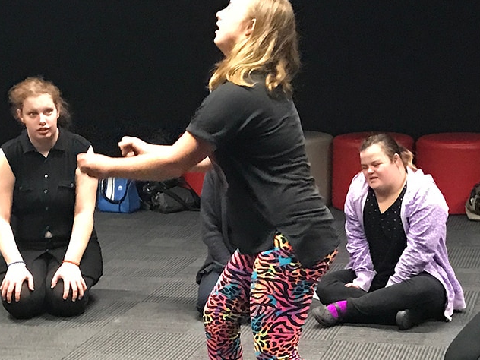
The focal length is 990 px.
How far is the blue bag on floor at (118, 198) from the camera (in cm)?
610.9
